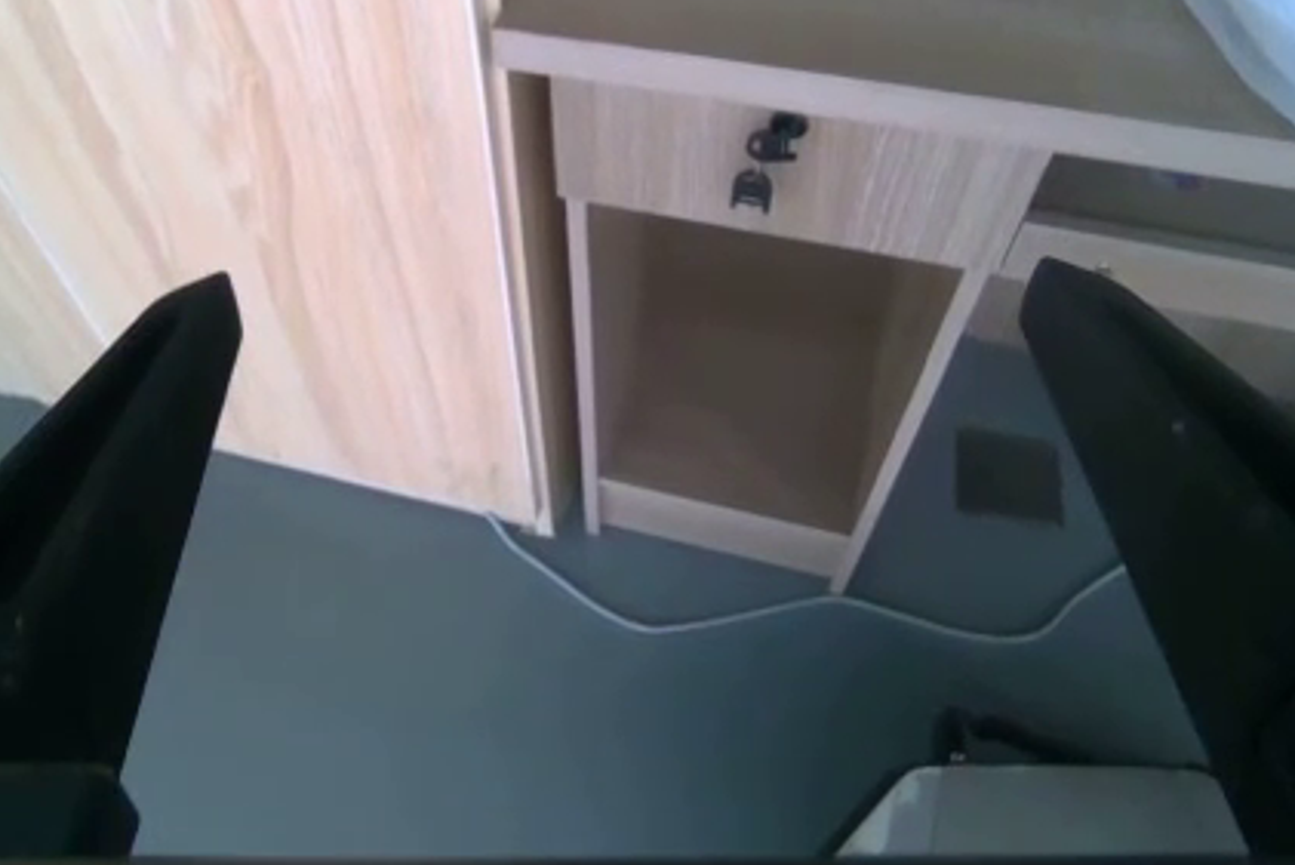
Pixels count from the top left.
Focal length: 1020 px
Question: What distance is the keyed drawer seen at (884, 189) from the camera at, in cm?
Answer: 62.2 cm

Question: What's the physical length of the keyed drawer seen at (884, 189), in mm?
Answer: 285 mm

